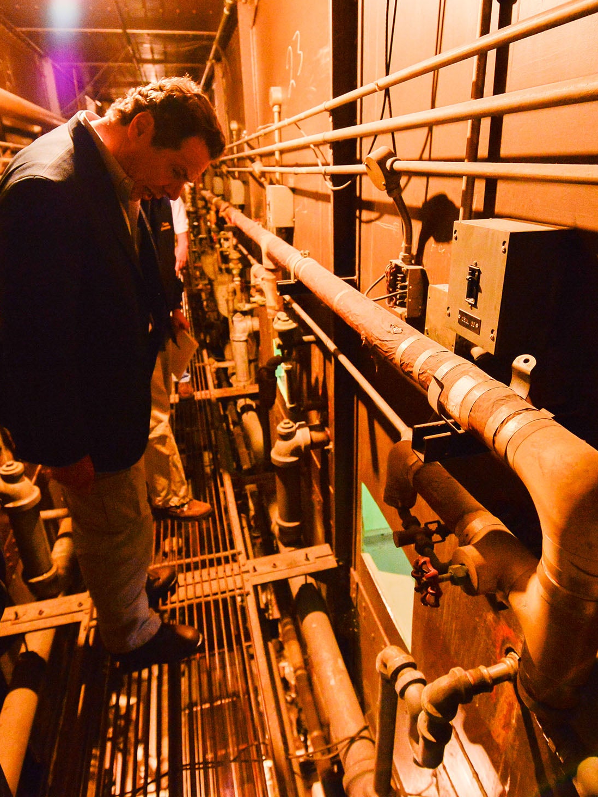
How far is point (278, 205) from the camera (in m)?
3.17
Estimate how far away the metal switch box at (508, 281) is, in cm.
99.7
